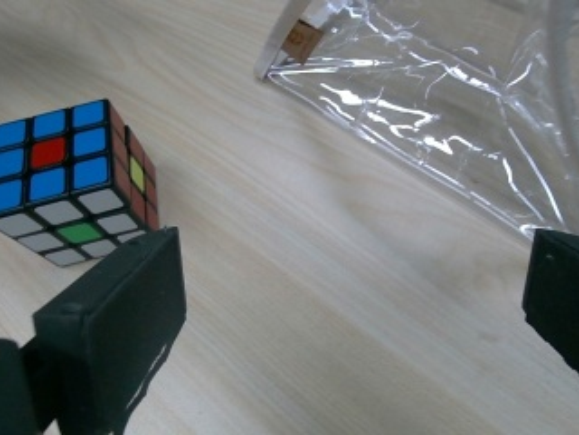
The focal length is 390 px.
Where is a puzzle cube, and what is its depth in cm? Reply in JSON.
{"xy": [69, 198], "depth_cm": 16.8}
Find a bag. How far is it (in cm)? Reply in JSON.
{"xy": [531, 96], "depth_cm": 26.0}
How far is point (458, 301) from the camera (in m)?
0.195
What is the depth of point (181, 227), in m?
0.222
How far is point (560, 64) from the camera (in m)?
0.275
